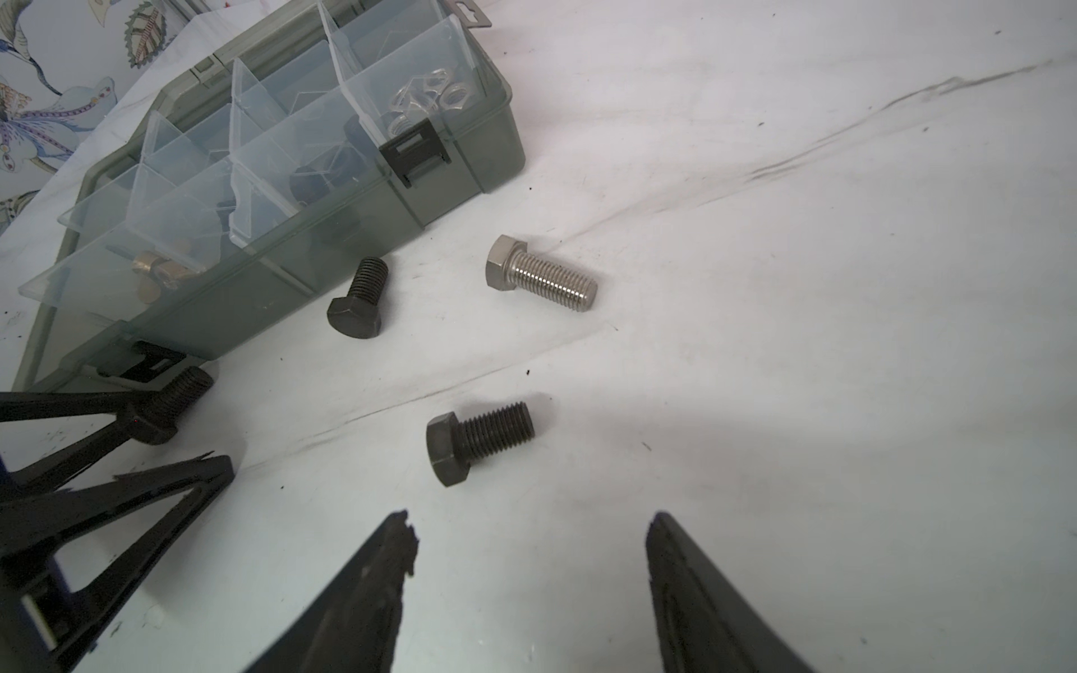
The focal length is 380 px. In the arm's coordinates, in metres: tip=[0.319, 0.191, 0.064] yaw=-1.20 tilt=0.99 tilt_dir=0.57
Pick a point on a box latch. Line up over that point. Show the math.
Box latch: pixel (417, 155)
Going straight down, the gripper lands at: (562, 532)
Gap right in the image ≈ -0.052 m
Gap up in the image ≈ 0.149 m
Image right, in the arm's axes = (cos(yaw), sin(yaw)) = (cos(-1.20), sin(-1.20)) = (0.362, -0.932)
Image up, in the arm's axes = (-sin(yaw), cos(yaw)) = (0.932, 0.362)
Move = gap right × image right + gap up × image up = -0.052 × (0.362, -0.932) + 0.149 × (0.932, 0.362) = (0.120, 0.102) m
New position = tip + move = (0.319, 0.191) + (0.120, 0.102) = (0.439, 0.293) m
Length of the move = √(0.120² + 0.102²) = 0.157 m
Lined up before the move (within 0.02 m)? 0.157 ≥ 0.02, so no
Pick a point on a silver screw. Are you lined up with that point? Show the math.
Silver screw: pixel (542, 273)
Going straight down, the gripper lands at: (562, 532)
Gap right in the image ≈ 0.000 m
Gap up in the image ≈ 0.096 m
Image right, in the arm's axes = (cos(yaw), sin(yaw)) = (cos(-1.20), sin(-1.20)) = (0.362, -0.932)
Image up, in the arm's axes = (-sin(yaw), cos(yaw)) = (0.932, 0.362)
Move = gap right × image right + gap up × image up = 0.000 × (0.362, -0.932) + 0.096 × (0.932, 0.362) = (0.089, 0.035) m
New position = tip + move = (0.319, 0.191) + (0.089, 0.035) = (0.408, 0.226) m
Length of the move = √(0.089² + 0.035²) = 0.096 m
Lined up (within 0.02 m)? 0.096 ≥ 0.02, so no
